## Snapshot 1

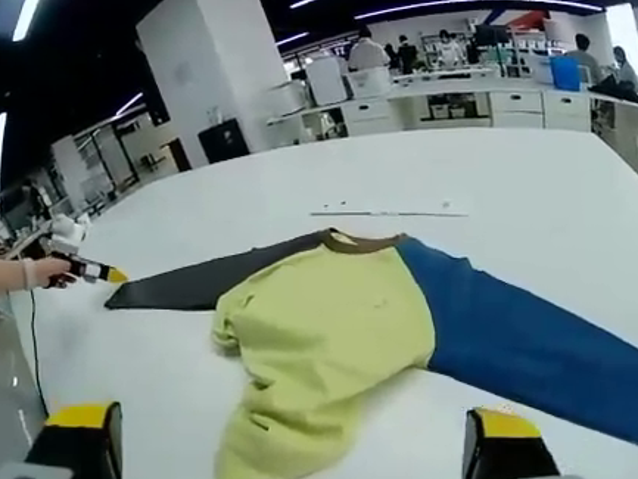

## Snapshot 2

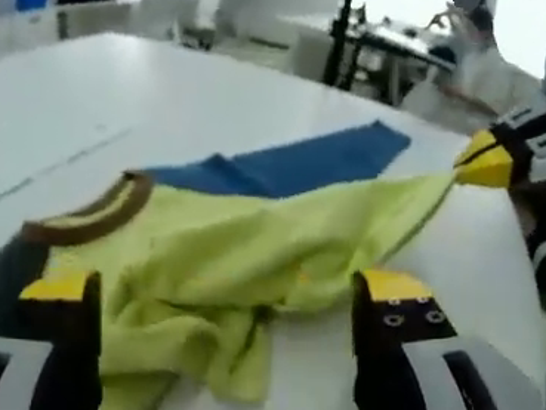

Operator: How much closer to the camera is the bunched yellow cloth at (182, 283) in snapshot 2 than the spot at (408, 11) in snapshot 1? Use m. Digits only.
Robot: 4.45
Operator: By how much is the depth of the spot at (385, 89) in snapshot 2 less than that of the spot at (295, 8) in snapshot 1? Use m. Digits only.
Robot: 2.33
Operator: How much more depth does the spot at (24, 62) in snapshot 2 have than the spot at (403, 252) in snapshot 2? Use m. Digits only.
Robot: 0.23
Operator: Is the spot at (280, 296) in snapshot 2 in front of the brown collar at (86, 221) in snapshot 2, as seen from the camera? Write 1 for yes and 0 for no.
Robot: 1
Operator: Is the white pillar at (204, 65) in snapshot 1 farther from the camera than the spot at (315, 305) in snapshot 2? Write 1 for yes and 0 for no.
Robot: 1
